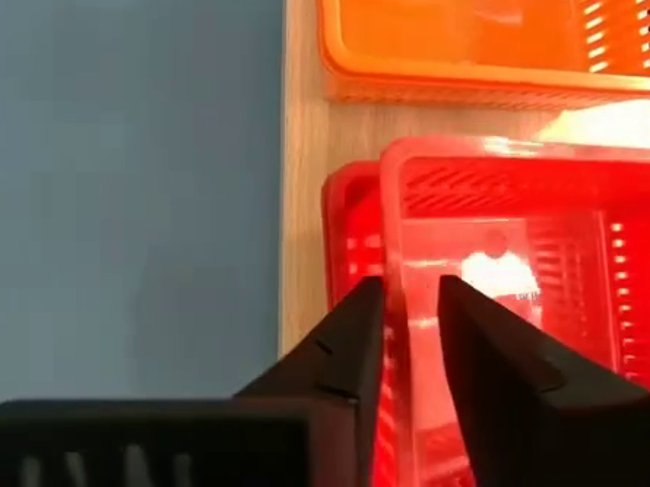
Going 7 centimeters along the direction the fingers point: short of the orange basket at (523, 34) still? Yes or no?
yes
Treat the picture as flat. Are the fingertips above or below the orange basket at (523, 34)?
below
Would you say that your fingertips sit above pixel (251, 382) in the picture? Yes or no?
yes
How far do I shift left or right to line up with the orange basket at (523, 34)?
5.8 centimeters right
